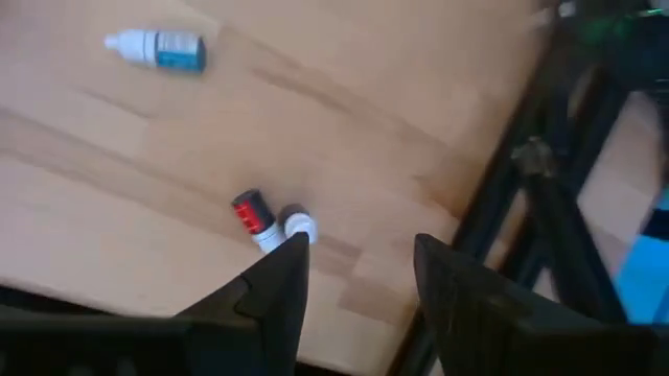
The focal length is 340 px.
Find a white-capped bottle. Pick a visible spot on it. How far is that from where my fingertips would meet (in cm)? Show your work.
Where the fingertips would meet: pixel (367, 245), depth: about 10.9 cm
White-capped bottle: pixel (170, 50), depth: about 17.9 cm
Ahead = object depth - fingertip depth = 17.9 - 10.9 = 7.0 cm
Right of the fingertips: about -9.7 cm
Down from the fingertips: about -9.1 cm
Distance = sqrt(ahead^2 + right^2 + down^2) = sqrt(7.0^2 + (-9.7)^2 + (-9.1)^2) = 15.0 cm
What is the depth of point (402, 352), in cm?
27.1
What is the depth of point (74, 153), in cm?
19.1
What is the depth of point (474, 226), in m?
0.250
